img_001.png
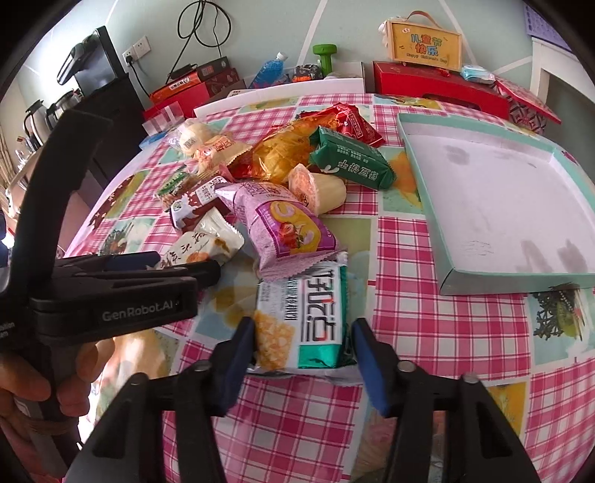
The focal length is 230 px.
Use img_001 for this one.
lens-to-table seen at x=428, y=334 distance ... 11.8 cm.
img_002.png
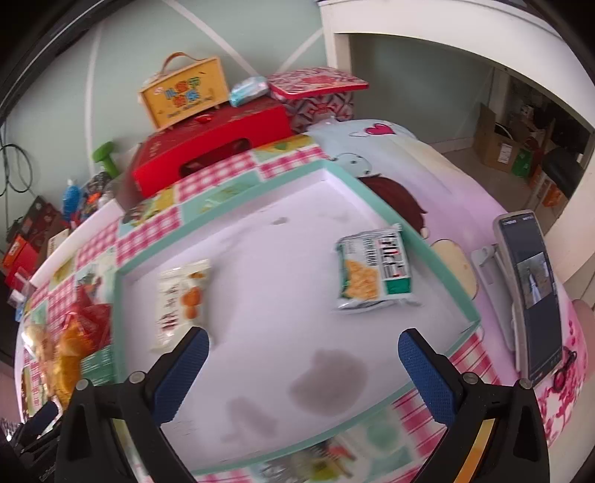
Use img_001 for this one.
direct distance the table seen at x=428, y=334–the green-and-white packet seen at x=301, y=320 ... 7.8 cm.
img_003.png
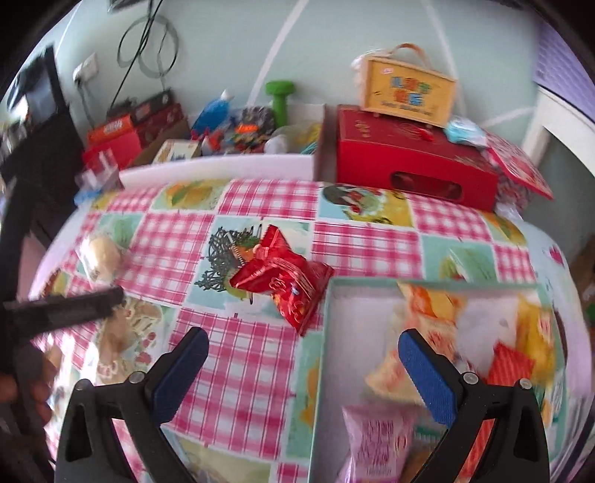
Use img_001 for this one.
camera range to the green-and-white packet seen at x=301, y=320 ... 11.3 cm.
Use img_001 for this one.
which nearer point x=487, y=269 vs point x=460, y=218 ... Point x=487, y=269.
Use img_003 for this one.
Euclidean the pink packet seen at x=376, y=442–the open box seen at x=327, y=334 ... 9.3 cm.
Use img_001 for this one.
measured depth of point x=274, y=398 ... 11.7 cm.
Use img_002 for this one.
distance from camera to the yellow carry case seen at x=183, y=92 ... 37.1 cm.
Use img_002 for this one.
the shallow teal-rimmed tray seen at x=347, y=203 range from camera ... 23.9 cm.
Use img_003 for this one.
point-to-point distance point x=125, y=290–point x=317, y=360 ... 24.0 cm.
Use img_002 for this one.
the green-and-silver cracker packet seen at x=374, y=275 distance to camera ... 15.9 cm.
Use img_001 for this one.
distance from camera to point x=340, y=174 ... 17.5 cm.
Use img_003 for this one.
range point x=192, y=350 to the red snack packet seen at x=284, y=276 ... 10.6 cm.
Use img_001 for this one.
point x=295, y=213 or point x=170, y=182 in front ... Point x=295, y=213.
